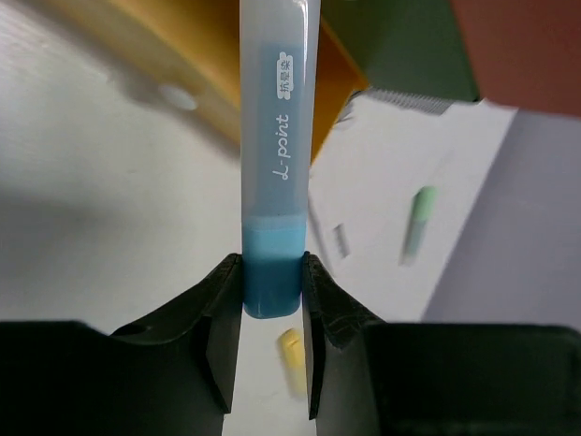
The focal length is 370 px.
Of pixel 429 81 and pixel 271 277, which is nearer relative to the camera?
pixel 271 277

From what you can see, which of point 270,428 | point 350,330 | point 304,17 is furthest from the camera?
point 270,428

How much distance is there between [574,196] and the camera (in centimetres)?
59.6

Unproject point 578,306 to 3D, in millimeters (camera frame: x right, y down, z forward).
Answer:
(444, 136, 564)

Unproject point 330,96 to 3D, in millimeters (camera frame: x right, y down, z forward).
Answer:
(28, -84, 256)

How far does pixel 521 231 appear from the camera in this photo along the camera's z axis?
0.632m

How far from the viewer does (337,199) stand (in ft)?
1.236

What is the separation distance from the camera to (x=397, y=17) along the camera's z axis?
163 mm

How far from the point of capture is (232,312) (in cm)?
10.9

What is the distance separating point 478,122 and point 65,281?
55.3cm

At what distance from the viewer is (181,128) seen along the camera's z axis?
24.6cm

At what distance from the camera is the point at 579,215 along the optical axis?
58.7 centimetres

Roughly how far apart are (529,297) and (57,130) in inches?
27.03

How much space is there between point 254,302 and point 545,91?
15.2 centimetres

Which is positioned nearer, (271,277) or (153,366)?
(153,366)

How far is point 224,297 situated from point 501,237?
0.677 m

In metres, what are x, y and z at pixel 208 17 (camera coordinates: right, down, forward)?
(-0.052, -0.127, 0.231)

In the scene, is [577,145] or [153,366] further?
[577,145]

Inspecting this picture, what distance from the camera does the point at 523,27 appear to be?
0.133 metres

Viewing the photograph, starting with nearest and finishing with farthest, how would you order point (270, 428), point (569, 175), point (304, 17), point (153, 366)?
point (153, 366)
point (304, 17)
point (270, 428)
point (569, 175)

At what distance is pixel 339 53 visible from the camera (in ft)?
0.853

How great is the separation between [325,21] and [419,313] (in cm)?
56.7

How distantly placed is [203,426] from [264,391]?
0.368 m
